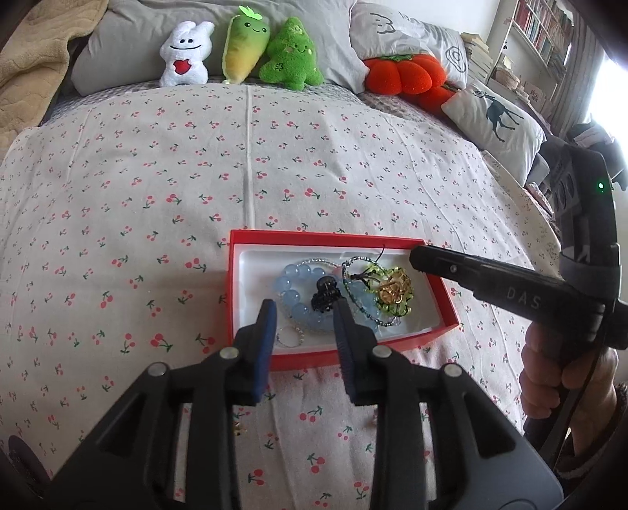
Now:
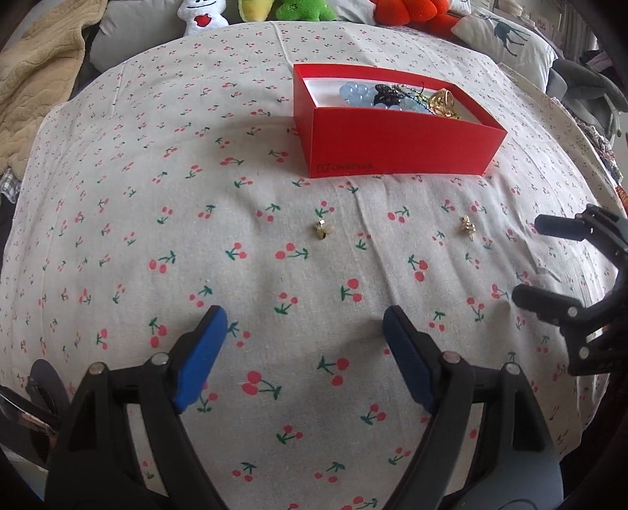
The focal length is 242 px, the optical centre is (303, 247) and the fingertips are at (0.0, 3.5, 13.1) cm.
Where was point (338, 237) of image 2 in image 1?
[250, 436]
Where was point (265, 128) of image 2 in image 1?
[196, 294]
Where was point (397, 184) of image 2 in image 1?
[317, 385]
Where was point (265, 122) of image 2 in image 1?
[198, 283]
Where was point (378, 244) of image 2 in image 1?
[283, 446]
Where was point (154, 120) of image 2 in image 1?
[96, 228]
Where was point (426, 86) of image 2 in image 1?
[387, 246]
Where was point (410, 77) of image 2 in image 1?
[370, 240]
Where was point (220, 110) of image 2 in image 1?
[158, 244]
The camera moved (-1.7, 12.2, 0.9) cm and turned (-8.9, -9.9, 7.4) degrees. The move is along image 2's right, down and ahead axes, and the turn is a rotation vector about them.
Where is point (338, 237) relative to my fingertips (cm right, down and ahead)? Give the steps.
In image 1: (250, 436)
Lens distortion: too large to triangulate
Depth by eye ≈ 14.2 cm
Right of the camera = (x − centre x) × depth / focal length = (338 − 303) × 14.2 / 242 = 2.1 cm
Down from the camera = (y − centre y) × depth / focal length = (237 − 247) × 14.2 / 242 = -0.6 cm
From the fingertips = (right, down, depth) − fingertips = (2.1, -0.6, 14.2) − (0.0, 3.5, 13.1) = (2.1, -4.1, 1.1) cm
Is that point where the fingertips would close? no
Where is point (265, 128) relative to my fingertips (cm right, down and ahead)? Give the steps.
In image 1: (196, 294)
Lens distortion: too large to triangulate
Depth by eye ≈ 19.1 cm
Right of the camera ≈ -3.3 cm
Down from the camera ≈ -10.4 cm
From the fingertips = (right, down, depth) − fingertips = (-3.3, -10.4, 19.1) − (0.0, 3.5, 13.1) = (-3.3, -13.9, 6.0) cm
Is that point where the fingertips would close? no
